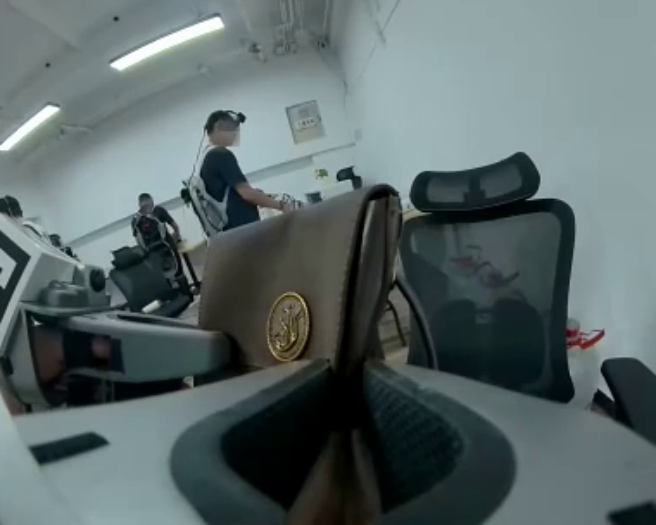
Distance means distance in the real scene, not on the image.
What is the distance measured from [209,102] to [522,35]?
11.943ft

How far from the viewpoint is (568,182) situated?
668 mm

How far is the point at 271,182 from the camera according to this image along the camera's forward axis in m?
3.434

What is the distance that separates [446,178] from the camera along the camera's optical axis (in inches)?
27.46

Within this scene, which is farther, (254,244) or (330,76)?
(330,76)

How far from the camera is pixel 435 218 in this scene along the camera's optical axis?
76.8 centimetres

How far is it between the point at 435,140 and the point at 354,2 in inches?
64.12

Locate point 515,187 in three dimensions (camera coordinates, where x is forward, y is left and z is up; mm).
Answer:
(550, -476, 184)

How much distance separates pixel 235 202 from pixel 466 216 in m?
1.351

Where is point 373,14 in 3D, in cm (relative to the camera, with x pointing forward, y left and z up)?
(150.1, -33.2, 193.7)

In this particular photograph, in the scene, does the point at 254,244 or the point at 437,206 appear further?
the point at 437,206

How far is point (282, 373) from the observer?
94mm

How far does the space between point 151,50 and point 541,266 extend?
10.304 feet

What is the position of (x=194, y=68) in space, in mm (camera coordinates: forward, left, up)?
(2702, 1820, 2500)

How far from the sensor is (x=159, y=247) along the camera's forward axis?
102.82 inches

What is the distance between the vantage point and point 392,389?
0.286ft

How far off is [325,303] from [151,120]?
14.251 feet

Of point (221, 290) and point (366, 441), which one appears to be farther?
point (221, 290)

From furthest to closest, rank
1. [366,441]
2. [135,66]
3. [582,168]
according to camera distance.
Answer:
[135,66] > [582,168] > [366,441]

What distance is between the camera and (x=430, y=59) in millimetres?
1159

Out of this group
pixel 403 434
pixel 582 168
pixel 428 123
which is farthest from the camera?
pixel 428 123

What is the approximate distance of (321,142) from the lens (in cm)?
329.1

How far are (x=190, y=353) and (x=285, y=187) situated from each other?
3.531 metres
